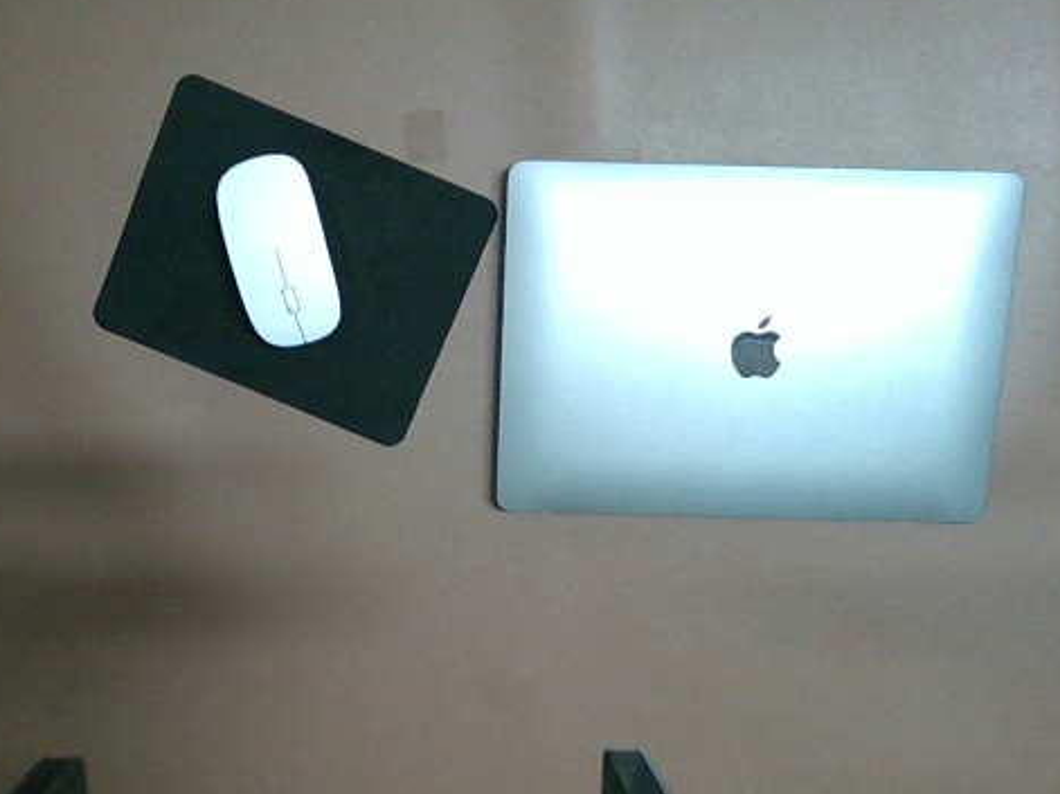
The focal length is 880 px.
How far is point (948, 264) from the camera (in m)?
0.51
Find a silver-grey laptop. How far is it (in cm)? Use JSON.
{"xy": [741, 343], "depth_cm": 52.2}
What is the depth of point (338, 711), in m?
0.57
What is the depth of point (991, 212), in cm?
50.8
